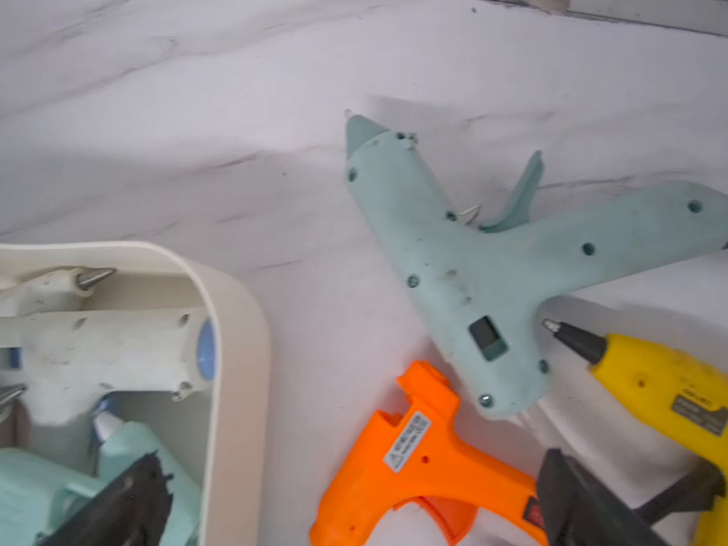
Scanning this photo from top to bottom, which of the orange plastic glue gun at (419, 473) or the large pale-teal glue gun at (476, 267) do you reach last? The orange plastic glue gun
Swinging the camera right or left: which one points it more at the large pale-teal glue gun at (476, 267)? Right
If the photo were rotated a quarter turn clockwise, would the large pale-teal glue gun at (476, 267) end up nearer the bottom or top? Bottom
